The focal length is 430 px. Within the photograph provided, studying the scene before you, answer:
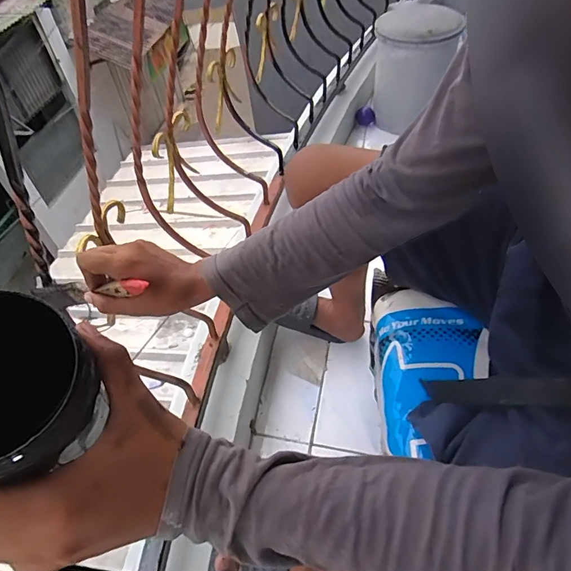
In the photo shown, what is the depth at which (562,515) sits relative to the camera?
0.827ft

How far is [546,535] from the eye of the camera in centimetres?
24.5

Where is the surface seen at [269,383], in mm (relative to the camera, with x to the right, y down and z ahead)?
(-35, 212, 939)

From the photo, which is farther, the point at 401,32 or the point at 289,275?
the point at 401,32

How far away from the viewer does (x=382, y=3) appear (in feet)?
5.866

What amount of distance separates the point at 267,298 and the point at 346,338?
484 millimetres

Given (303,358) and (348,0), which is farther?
(348,0)

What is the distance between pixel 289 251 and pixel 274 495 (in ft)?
0.862

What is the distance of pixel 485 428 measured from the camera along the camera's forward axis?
38.8cm

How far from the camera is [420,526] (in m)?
0.250

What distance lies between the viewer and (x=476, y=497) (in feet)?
0.861

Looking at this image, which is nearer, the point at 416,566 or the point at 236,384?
the point at 416,566

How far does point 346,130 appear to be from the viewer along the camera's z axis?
147.0cm

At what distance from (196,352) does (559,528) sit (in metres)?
0.712

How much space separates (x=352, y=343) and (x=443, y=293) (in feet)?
1.206

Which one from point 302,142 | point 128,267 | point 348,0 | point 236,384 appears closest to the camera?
point 128,267

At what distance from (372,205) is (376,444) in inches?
22.20

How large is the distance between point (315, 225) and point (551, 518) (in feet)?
1.021

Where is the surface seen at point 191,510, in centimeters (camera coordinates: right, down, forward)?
(-5.5, 13.0, 25.1)

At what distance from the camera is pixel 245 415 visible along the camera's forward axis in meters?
0.897

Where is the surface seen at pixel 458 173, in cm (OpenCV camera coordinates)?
(15.0, -9.7, 37.6)

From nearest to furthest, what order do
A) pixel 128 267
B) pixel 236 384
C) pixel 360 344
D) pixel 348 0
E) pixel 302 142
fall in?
pixel 128 267 → pixel 236 384 → pixel 360 344 → pixel 302 142 → pixel 348 0

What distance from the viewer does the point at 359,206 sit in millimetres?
441
